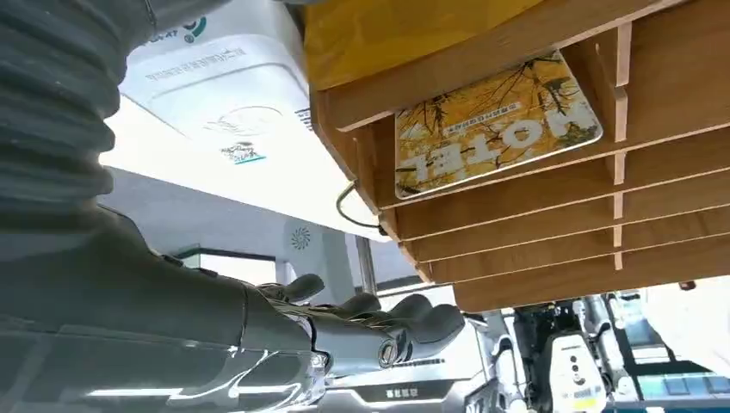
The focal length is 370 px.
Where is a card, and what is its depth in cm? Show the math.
Pixel: (495, 124)
Edge pixels: (396, 153), (583, 93)
Size in pixels = sqrt((583 - 396)^2 + (153 - 93)^2) = 196 px
Physical size ≈ 5.4 cm
Depth = focal length * physical size / size in pixels = 370 * 5.4 / 196 = 10.2 cm
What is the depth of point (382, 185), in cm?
17.8
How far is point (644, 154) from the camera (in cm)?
15.7
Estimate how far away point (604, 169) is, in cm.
16.3
